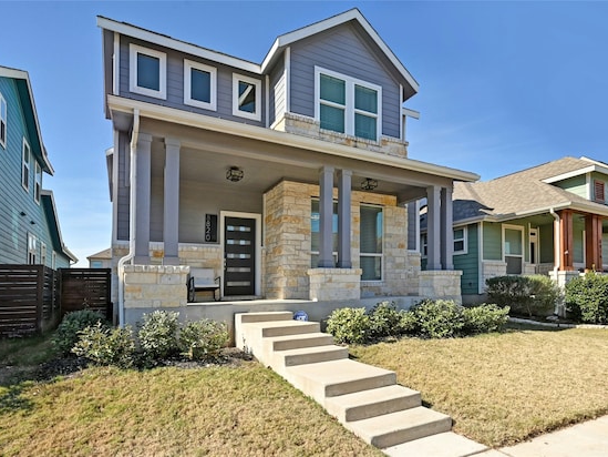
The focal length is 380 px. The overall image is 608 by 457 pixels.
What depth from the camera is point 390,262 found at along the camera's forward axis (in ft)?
32.1

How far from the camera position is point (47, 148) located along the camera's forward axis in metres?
15.0

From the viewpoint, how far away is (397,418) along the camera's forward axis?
12.6 feet

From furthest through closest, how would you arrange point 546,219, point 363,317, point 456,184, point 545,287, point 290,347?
point 456,184 > point 546,219 > point 545,287 > point 363,317 > point 290,347

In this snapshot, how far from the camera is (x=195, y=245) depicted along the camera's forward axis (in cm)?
855

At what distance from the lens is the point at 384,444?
345 cm

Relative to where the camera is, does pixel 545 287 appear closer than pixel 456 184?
Yes

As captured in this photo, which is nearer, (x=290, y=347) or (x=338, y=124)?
(x=290, y=347)

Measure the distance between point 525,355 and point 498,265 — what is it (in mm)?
8076

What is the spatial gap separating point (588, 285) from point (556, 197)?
329 cm

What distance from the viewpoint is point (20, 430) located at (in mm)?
3288

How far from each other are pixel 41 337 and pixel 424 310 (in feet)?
23.0

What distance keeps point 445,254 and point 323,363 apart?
495cm

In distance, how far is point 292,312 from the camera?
22.3 ft

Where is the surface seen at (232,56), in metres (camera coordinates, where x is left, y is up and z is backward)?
(1.66, 3.98, -8.80)

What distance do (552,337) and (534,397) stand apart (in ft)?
13.2

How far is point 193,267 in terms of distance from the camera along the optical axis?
8.50m

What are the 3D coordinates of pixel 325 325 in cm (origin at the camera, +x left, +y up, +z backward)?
(-39, -177, -695)

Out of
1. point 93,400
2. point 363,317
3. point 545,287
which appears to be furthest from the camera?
point 545,287

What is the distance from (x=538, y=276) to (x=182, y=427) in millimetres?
11273

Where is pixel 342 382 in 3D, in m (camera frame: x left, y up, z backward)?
(-0.43, -1.70, -4.22)

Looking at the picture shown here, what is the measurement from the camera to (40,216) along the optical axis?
604 inches

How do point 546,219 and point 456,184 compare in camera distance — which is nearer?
point 546,219
